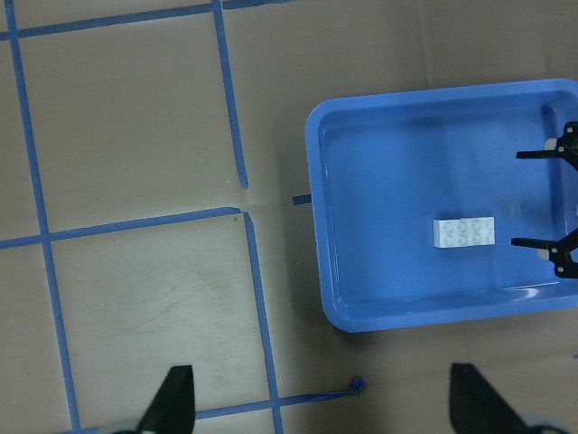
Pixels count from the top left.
<question>What is the distance between the camera and the spot at pixel x=483, y=30 (inches)?</question>
<answer>19.9</answer>
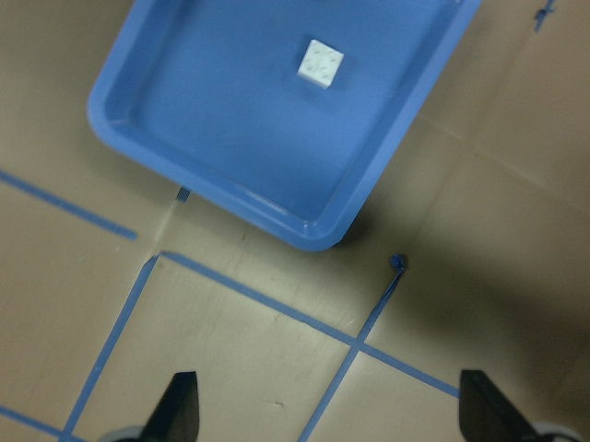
<question>What is the distance between the camera and the spot at pixel x=304, y=337 (inches)?</question>
<answer>19.3</answer>
